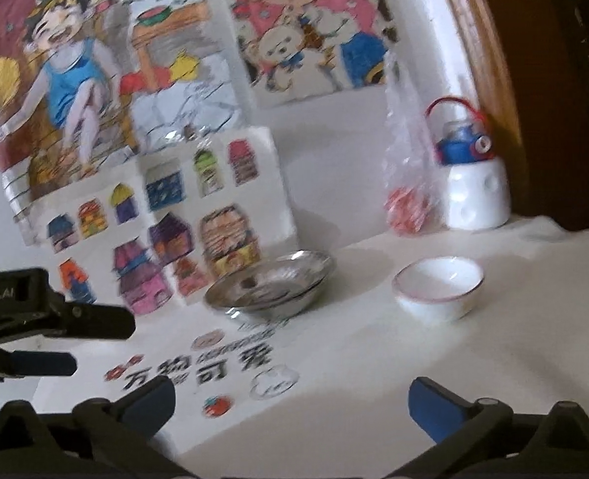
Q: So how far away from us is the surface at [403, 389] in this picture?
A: The distance between the lens and the surface at [403, 389] is 9.7 in.
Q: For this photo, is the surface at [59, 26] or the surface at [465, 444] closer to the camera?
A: Out of the surface at [59, 26] and the surface at [465, 444], closest to the camera is the surface at [465, 444].
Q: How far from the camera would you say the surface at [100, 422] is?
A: From the viewpoint of this photo, the surface at [100, 422] is 2.7 in away.
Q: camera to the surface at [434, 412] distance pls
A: The surface at [434, 412] has a depth from the camera of 3.9 in.
